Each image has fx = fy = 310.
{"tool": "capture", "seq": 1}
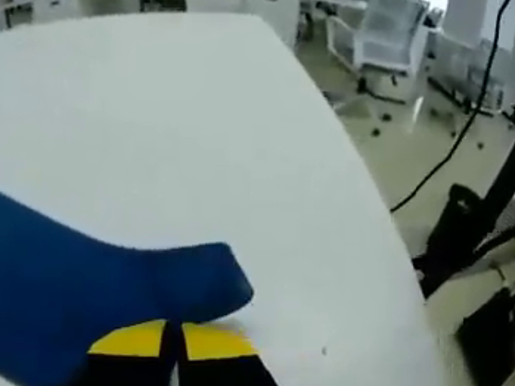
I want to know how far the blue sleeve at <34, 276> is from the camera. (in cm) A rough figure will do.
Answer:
Around 15 centimeters
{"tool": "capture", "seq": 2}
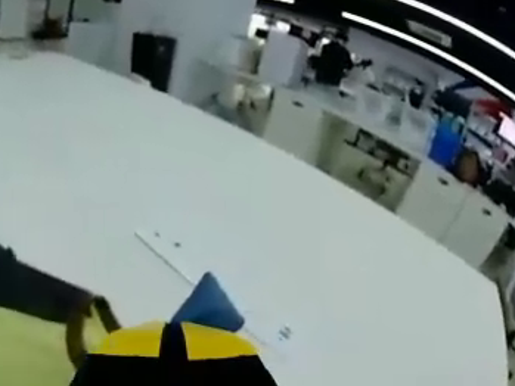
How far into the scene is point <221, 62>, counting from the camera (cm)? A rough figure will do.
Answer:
Around 251 centimeters
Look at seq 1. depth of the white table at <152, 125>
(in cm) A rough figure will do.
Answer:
Around 30 centimeters
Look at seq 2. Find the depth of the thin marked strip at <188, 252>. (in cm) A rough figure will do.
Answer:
Around 44 centimeters
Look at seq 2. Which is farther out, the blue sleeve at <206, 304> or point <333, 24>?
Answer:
Point <333, 24>
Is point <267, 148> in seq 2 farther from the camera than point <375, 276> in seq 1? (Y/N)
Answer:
Y
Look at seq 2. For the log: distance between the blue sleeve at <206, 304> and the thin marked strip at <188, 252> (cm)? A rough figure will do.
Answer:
Around 31 centimeters
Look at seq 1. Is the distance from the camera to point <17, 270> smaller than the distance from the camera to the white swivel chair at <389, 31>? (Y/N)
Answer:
Y
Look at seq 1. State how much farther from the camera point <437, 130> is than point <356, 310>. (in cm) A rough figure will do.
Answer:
Around 212 centimeters
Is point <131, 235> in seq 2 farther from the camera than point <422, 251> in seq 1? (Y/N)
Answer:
N
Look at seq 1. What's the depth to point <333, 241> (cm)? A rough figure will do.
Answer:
Around 22 centimeters
